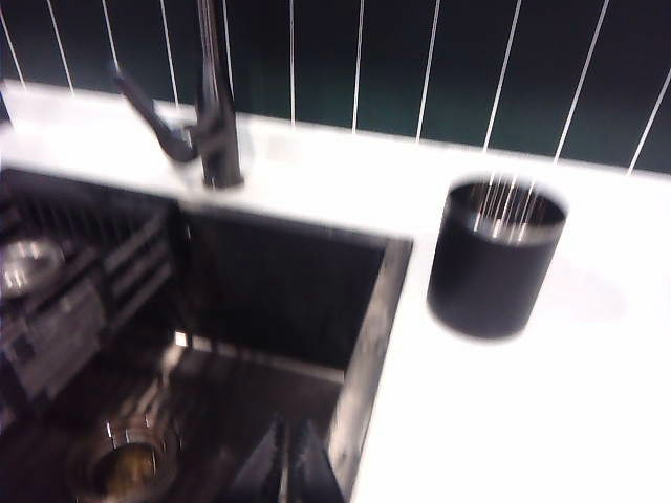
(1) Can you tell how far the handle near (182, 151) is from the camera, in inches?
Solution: 18.5
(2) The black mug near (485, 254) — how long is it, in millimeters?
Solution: 125
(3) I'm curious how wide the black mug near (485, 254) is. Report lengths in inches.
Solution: 3.1
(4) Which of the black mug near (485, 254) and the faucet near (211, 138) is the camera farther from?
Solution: faucet
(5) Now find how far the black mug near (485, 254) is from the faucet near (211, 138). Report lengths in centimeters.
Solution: 31.4
